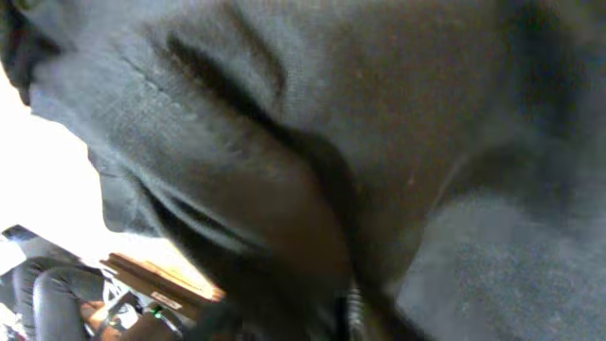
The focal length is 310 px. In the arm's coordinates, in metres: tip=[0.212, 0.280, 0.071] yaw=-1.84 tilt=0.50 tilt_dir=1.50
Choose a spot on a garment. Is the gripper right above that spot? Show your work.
Garment: at (344, 140)
Spot straight below the gripper: (365, 184)
Error right in the picture ≈ -0.013 m
Error up in the picture ≈ 0.019 m
Picture right, in the arm's axes = (cos(yaw), sin(yaw)) = (cos(-1.84), sin(-1.84)) = (-0.266, -0.964)
Picture up, in the arm's axes = (-sin(yaw), cos(yaw)) = (0.964, -0.266)
Move = error right · picture right + error up · picture up = -0.013 · (-0.266, -0.964) + 0.019 · (0.964, -0.266) = (0.022, 0.007) m
New position = tip + move = (0.212, 0.280) + (0.022, 0.007) = (0.234, 0.287) m
Distance to move = √(0.022² + 0.007²) = 0.023 m
Lined up (within 0.02 m)? 0.023 ≥ 0.02, so no
